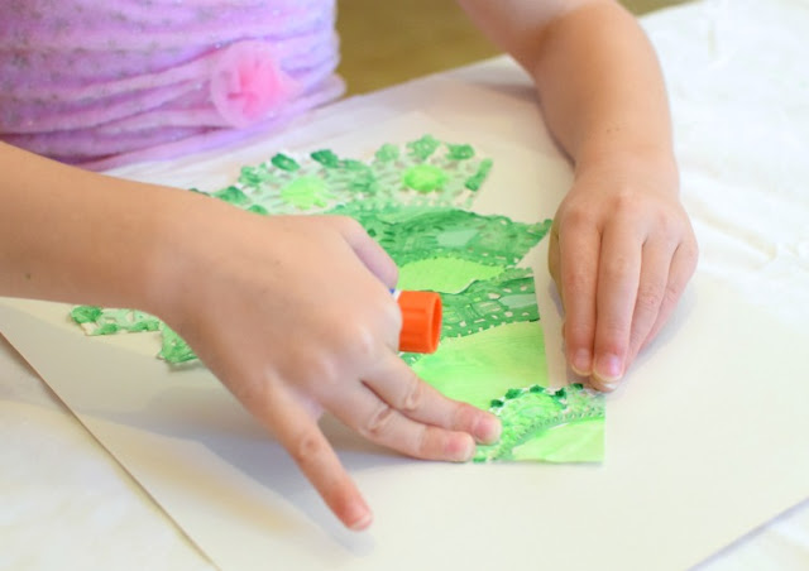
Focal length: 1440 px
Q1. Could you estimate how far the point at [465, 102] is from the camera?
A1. Roughly 0.877 m

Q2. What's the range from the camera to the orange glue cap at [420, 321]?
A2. Roughly 0.605 m

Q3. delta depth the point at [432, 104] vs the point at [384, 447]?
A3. Roughly 0.267 m

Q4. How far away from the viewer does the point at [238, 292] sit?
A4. Roughly 0.586 m

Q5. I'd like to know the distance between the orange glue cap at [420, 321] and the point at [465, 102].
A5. Roughly 0.301 m

